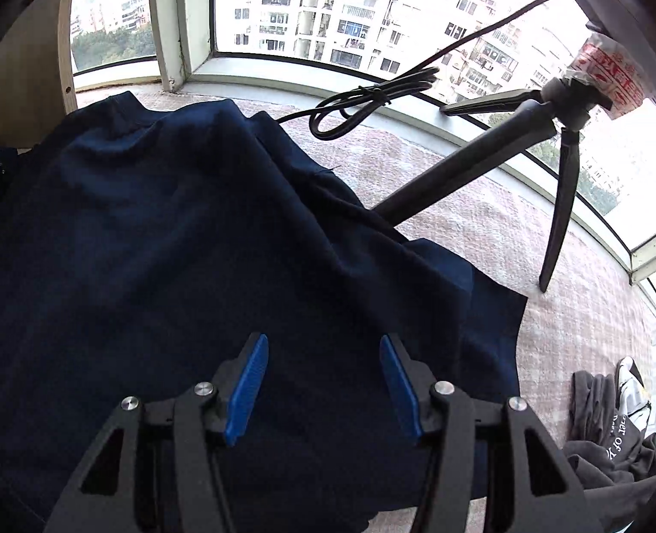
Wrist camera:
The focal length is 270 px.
1. Guess how far point (514, 232) is from the lens. No need to be exact.
221 mm
2. is point (416, 402) closer than 52 mm to the camera
True or false?
false
3. Please give distance of point (417, 337) from point (218, 400). No need to be exact.
116 mm
